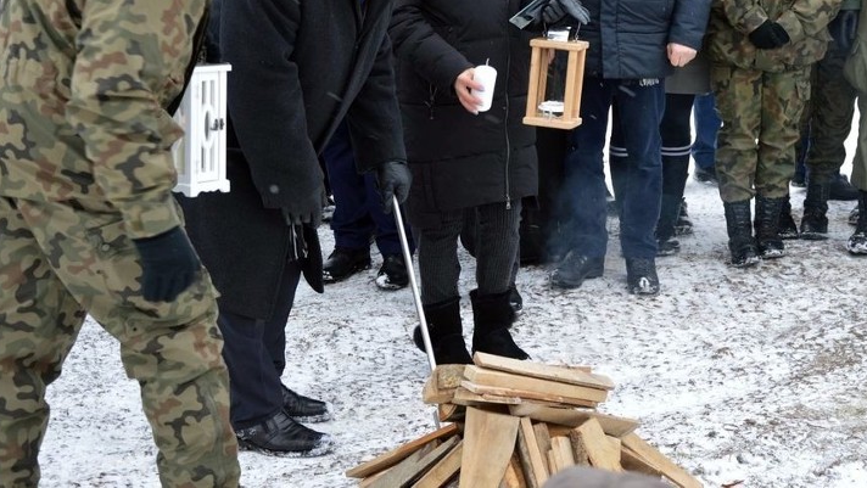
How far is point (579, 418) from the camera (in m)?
4.098
